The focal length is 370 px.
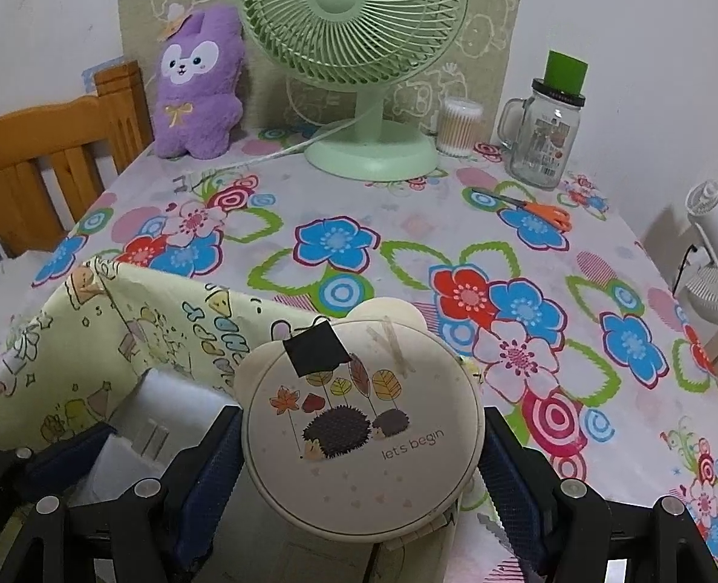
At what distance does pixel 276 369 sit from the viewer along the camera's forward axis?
0.12m

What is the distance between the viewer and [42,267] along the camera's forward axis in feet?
0.96

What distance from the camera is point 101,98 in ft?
1.39

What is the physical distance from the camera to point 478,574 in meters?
0.15

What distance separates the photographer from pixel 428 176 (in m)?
0.43

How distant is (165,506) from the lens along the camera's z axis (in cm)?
6.5

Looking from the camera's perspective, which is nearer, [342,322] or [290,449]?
[290,449]

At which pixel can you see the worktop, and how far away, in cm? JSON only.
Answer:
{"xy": [424, 241], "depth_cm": 34.1}

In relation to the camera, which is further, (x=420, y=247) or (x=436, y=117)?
(x=436, y=117)

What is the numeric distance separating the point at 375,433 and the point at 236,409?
0.04 meters

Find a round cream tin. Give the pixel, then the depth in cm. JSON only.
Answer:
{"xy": [364, 447], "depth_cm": 9.7}

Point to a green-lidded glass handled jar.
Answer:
(542, 144)

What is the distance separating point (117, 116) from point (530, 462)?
2.126ft

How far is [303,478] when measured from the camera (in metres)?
0.09

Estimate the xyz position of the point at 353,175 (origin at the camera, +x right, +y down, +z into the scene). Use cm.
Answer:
(-0.6, -13.4, 41.5)

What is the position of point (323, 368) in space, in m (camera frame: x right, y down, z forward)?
(-0.011, 0.024, 0.117)

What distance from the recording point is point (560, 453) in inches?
7.80

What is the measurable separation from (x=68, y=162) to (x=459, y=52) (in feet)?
2.26

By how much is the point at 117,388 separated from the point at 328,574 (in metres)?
0.16

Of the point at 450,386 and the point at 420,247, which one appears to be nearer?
the point at 450,386
